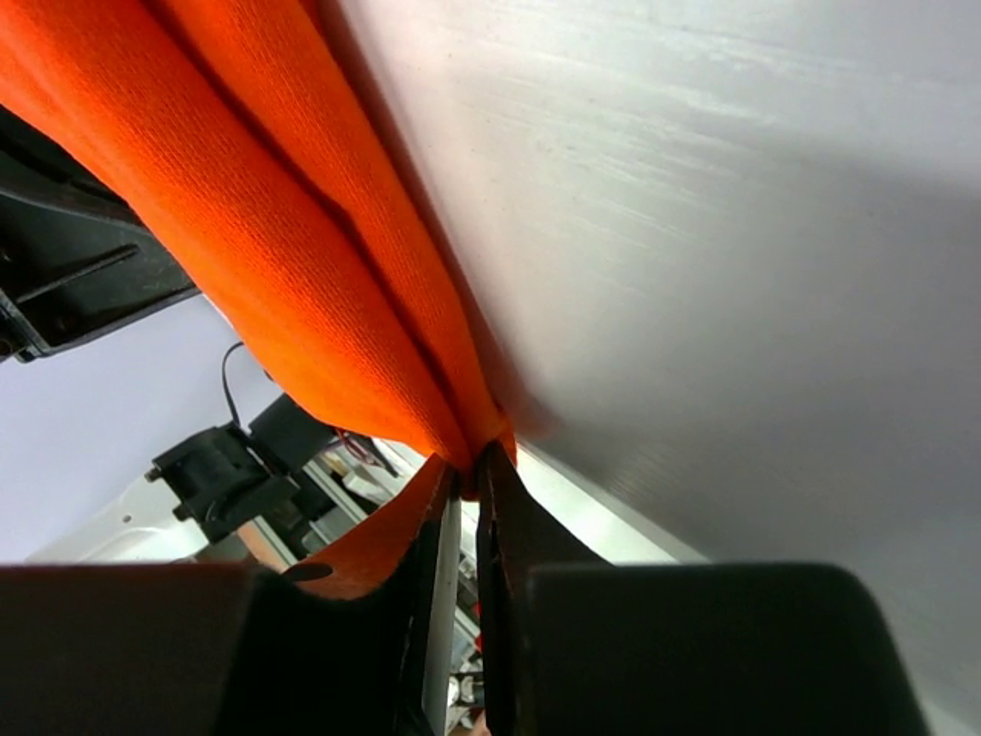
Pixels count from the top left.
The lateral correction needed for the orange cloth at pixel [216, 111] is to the left.
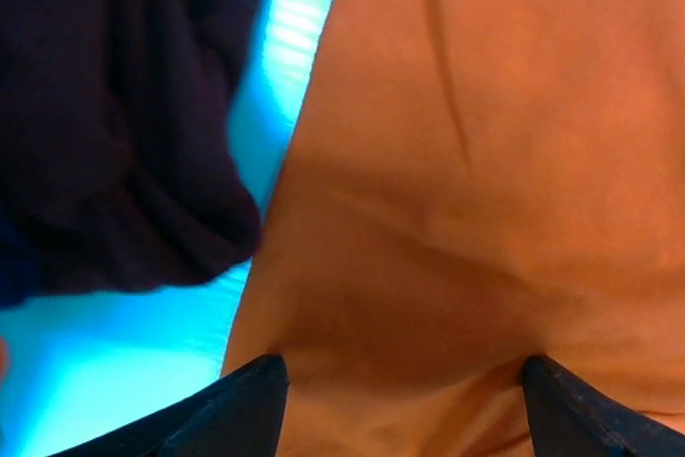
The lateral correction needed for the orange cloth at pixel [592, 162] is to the right.
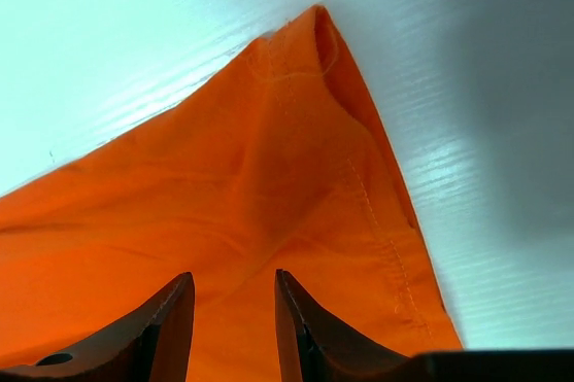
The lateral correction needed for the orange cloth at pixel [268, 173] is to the right.
